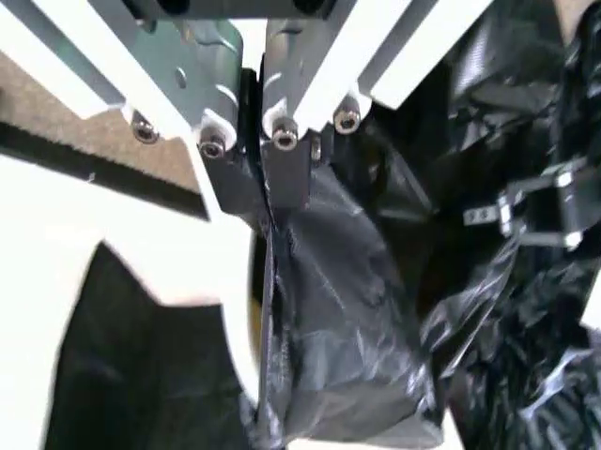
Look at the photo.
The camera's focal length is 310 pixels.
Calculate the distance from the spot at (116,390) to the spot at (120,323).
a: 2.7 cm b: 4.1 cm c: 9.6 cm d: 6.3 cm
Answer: d: 6.3 cm
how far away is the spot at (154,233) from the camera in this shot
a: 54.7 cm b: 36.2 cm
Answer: a: 54.7 cm
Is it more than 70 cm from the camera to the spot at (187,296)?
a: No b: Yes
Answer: a: No
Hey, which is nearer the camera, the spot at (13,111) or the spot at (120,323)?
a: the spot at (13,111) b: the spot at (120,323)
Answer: b: the spot at (120,323)
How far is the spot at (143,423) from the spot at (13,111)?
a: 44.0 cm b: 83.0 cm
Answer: a: 44.0 cm
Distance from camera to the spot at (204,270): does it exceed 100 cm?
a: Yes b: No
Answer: b: No
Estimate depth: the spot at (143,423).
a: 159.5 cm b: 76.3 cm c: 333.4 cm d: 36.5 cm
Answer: d: 36.5 cm
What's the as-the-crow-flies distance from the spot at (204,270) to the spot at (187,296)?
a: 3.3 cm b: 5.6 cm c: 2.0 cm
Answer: b: 5.6 cm
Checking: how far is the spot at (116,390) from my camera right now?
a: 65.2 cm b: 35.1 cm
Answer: b: 35.1 cm
